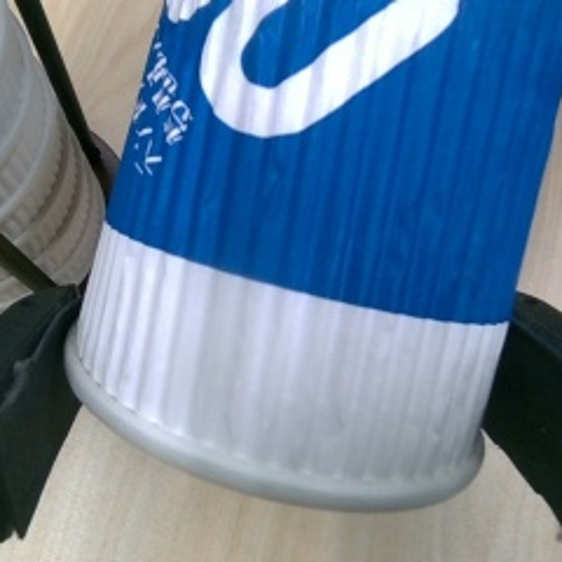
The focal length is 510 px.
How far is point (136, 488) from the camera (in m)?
0.18
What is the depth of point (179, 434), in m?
0.06
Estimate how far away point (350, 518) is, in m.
0.17
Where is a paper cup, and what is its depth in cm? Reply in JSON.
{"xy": [286, 338], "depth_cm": 5.6}
